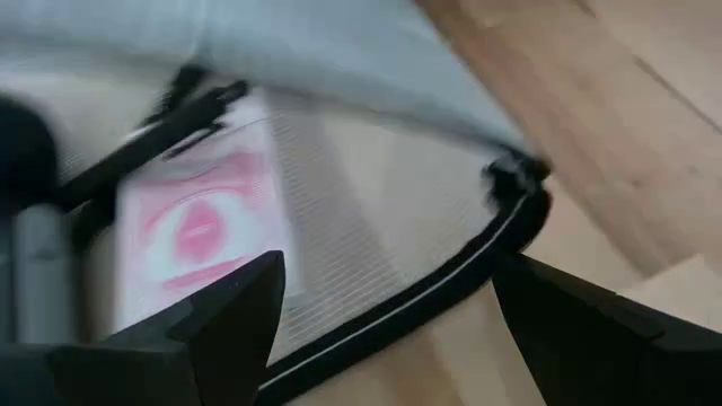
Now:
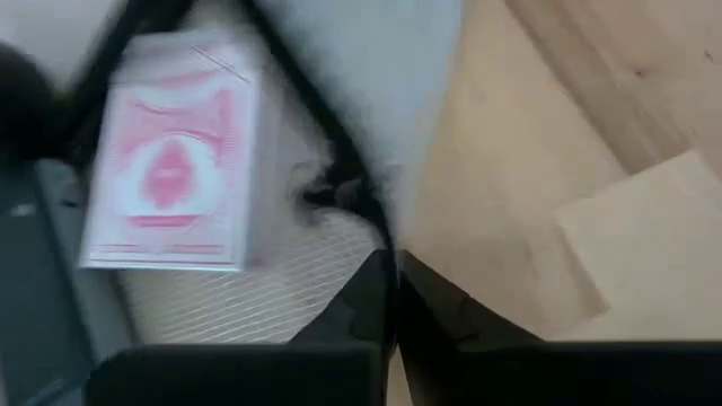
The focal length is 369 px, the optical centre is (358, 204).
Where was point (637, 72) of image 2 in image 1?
[634, 182]
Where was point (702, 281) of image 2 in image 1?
out of view
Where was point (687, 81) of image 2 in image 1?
[678, 191]
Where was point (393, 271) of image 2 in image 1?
on the gripper
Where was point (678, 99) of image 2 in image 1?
[673, 207]
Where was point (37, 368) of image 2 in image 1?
out of view
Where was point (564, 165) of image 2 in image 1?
[580, 266]
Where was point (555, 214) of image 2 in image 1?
hidden
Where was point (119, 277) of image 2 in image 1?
hidden
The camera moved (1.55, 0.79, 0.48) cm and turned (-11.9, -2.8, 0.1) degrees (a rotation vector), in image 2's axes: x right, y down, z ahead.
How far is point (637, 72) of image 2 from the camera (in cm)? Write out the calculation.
Match in image 1: (634, 182)
Lens distortion: small
Without the rotation = (634, 182) rotated by (11.9, 2.8, -0.1) degrees = (674, 100)
Parallax in x = 674 − 637 = 37 px
Pixels from centre = 674 − 358 = 316 px
Depth = (focal length × move right − pixels from centre × move ahead) / parallax = (369 × 1.55 − 316 × 0.48) / 37 = (571.95 − 151.68) / 37 = 420.27 / 37 = 11.4 cm
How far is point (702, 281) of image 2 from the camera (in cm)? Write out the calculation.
Match in image 1: out of view, so can't triangulate
Depth ≈ 10.1 cm
